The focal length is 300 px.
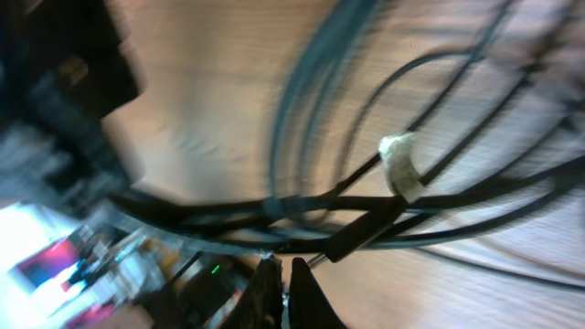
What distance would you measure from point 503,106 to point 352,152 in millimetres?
97

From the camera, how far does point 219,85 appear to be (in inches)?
11.28

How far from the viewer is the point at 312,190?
0.270 meters

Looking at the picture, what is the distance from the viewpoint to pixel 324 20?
0.182 meters

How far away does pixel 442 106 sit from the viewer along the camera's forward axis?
0.526 ft

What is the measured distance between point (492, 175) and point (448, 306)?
12.4cm

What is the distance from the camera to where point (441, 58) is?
14.9 cm

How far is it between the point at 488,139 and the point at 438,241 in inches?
3.32

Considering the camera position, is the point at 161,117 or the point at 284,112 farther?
the point at 161,117

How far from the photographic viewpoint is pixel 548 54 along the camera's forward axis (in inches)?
4.82

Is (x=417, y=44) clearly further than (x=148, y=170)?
No

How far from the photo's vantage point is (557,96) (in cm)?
12.7

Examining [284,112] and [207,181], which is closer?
[284,112]

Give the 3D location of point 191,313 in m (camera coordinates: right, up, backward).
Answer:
(-0.133, -0.203, -0.399)

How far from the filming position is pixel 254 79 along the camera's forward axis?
0.249 m

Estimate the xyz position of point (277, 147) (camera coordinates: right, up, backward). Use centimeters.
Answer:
(-1.1, 1.4, -27.3)

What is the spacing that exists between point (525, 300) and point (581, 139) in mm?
111
